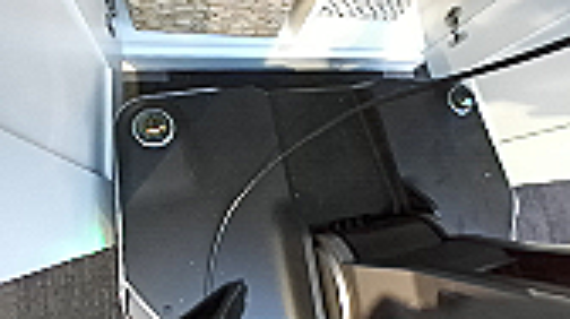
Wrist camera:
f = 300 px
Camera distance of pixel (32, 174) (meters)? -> Pixel (32, 174) sits about 0.251 meters away.
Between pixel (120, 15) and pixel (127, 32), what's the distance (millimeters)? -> 33 millimeters
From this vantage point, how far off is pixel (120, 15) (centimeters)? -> About 58.8 centimeters.
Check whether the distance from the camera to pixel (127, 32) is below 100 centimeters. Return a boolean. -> true
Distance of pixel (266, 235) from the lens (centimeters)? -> Pixel (266, 235) sits about 41.8 centimeters away.
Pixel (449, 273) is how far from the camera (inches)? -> Close to 9.1 inches.
